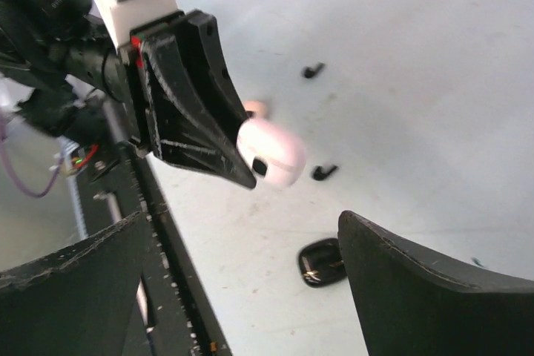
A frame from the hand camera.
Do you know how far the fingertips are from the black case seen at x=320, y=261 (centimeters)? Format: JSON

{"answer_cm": 19.4}

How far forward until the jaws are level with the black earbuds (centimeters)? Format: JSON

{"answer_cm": 16.0}

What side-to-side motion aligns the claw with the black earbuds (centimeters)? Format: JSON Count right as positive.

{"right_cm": 9.5}

